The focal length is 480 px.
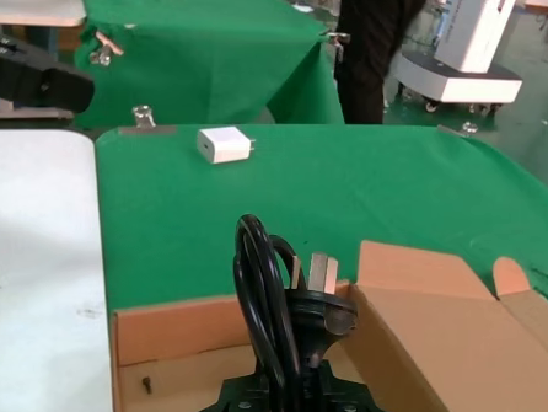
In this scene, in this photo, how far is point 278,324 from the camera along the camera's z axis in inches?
5.42

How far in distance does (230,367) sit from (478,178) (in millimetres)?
486

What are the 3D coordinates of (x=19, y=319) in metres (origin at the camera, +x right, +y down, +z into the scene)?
(-0.191, 0.084, 0.356)

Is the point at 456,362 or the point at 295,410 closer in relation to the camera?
the point at 295,410

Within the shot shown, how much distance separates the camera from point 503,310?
438mm

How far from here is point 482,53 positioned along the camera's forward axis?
2943 millimetres

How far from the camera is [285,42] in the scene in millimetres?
1181

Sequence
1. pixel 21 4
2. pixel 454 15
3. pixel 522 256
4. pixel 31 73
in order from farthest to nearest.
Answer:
pixel 454 15, pixel 21 4, pixel 522 256, pixel 31 73

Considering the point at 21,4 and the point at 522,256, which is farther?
the point at 21,4

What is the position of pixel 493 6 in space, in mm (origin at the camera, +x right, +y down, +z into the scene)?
(1273, -1157, 2769)

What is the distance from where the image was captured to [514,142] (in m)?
2.939

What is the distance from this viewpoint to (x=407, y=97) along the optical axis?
10.619ft

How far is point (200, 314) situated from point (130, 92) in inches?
33.97

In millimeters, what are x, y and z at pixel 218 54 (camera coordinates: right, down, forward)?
(-132, -355, 1122)

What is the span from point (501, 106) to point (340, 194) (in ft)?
10.893

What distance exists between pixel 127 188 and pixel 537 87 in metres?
4.361

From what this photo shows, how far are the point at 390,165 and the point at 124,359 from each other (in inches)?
18.03

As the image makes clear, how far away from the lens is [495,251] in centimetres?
53.7

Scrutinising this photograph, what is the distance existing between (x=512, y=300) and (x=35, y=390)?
41.1 cm

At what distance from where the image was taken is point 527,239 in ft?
1.870

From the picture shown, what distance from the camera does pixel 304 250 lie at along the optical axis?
0.483 metres

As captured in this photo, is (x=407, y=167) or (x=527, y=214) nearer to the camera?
(x=527, y=214)

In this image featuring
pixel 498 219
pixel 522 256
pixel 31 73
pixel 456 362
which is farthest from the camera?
pixel 498 219
